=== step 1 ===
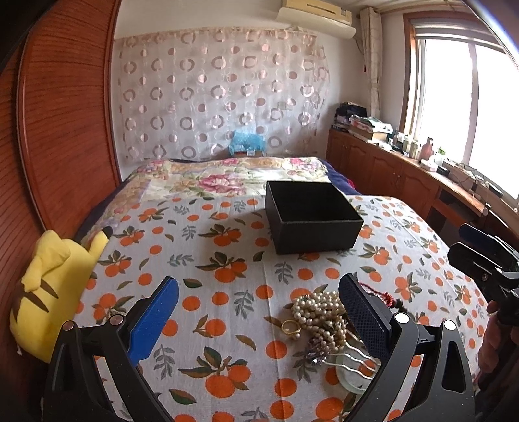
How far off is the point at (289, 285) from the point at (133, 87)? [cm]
225
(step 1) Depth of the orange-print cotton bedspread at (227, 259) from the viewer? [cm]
27
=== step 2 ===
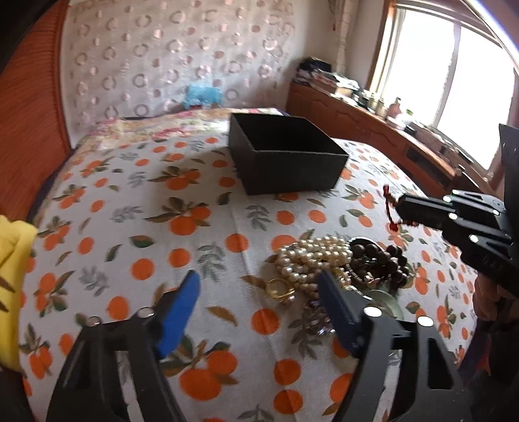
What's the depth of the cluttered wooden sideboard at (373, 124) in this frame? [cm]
117
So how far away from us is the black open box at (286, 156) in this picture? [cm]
19
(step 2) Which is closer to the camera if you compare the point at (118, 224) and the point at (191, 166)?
point at (118, 224)
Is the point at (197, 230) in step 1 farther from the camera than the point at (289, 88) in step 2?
No.
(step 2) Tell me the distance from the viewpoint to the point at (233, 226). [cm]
19
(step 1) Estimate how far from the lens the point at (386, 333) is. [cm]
6
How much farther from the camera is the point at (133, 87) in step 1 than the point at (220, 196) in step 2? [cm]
116
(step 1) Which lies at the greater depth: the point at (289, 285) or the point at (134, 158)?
point at (134, 158)
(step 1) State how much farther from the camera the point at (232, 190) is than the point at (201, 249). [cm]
77
